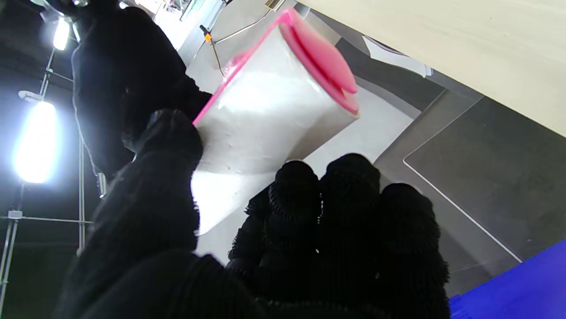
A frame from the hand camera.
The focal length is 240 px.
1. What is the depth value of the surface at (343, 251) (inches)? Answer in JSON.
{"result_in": 3.5}
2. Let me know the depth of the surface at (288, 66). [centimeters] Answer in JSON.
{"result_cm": 8.1}
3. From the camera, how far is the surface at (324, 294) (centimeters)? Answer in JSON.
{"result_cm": 8.5}
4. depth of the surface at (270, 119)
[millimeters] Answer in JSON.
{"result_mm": 96}
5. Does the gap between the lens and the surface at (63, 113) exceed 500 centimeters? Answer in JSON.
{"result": false}
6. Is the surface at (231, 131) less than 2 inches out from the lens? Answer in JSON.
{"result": false}
